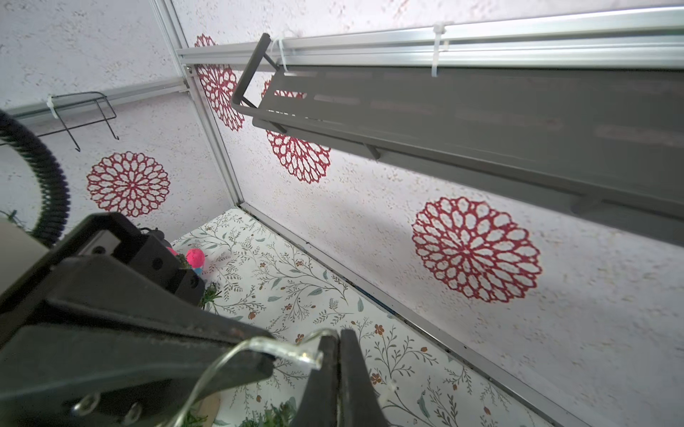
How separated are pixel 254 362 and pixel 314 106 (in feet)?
0.920

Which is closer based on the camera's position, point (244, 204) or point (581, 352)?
point (581, 352)

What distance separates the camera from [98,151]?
57.5 centimetres

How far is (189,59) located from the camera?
23.18 inches

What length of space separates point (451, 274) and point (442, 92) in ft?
0.891

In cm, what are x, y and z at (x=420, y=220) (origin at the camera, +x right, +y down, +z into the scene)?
(12.9, 1.6, 37.8)

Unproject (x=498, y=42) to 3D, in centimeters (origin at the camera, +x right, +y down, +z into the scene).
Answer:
(13.1, -12.7, 19.6)

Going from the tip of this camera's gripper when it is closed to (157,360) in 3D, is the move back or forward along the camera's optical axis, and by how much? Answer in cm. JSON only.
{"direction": "back", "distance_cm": 2.0}

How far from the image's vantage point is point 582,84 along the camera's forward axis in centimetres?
16.8

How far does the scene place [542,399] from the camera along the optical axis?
342mm

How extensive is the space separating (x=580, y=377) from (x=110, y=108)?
3.209 ft

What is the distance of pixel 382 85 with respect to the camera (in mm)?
260

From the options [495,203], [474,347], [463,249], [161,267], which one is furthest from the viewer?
[474,347]

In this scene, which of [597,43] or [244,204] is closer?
[597,43]

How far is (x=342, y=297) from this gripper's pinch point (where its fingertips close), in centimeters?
42.5

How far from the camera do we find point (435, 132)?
8.32 inches

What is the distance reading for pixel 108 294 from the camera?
0.274 feet

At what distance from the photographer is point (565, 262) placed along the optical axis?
0.267 meters

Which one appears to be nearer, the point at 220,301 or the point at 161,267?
the point at 161,267

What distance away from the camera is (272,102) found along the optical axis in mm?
360

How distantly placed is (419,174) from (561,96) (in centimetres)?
17.8

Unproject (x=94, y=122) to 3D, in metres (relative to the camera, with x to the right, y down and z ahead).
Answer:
(-0.543, -0.178, 0.529)

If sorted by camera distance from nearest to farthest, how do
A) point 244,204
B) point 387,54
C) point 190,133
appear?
point 387,54, point 190,133, point 244,204

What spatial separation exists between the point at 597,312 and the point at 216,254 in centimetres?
72.4

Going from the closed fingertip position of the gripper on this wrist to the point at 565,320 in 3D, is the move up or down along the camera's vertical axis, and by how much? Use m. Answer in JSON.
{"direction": "down", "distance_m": 0.079}

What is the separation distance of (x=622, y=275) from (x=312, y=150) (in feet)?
1.463

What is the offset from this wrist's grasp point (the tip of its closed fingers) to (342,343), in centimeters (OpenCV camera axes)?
(0.1, -0.6, -1.0)
